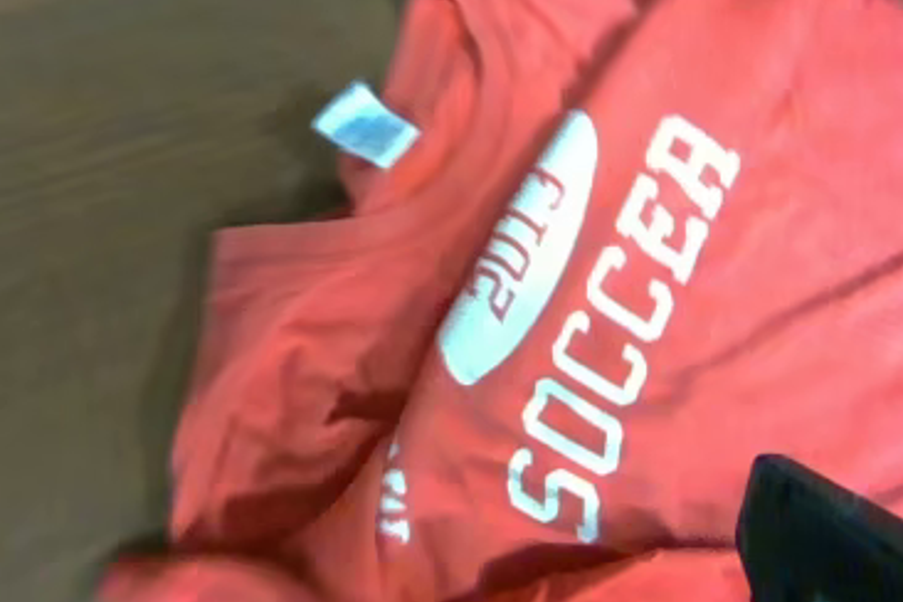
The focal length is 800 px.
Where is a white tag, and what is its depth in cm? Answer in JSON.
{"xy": [358, 122], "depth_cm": 37.4}
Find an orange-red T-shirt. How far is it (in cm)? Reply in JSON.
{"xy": [746, 230], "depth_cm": 41.9}
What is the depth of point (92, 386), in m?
0.343
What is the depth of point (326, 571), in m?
0.302
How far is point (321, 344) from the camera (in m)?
0.362
